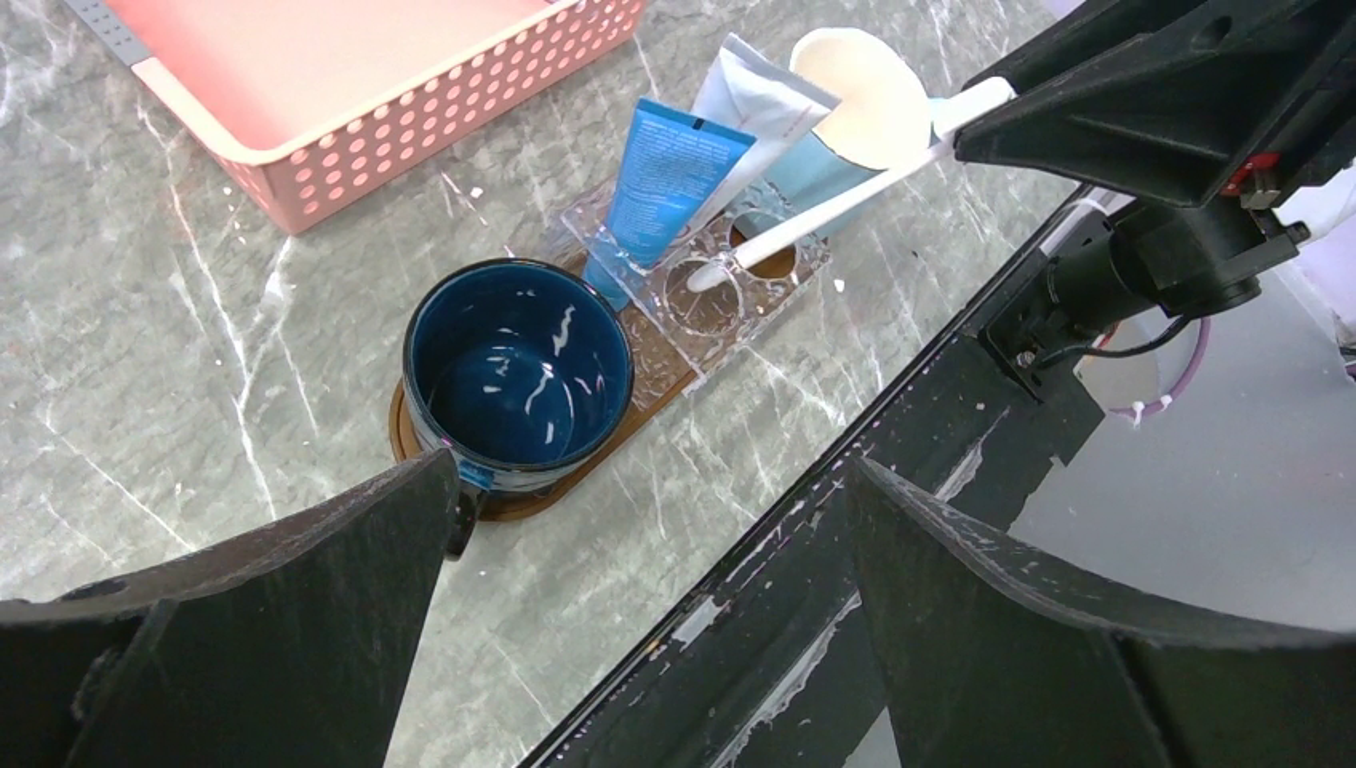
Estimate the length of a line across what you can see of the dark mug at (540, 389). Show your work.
Physical size ≈ 8.8 cm
Endpoints: (412, 425), (631, 364)
Apparent size = √((631 - 412)² + (425 - 364)²) = 227 px
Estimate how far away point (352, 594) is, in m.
0.10
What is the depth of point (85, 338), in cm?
32.0
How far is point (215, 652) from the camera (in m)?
0.07
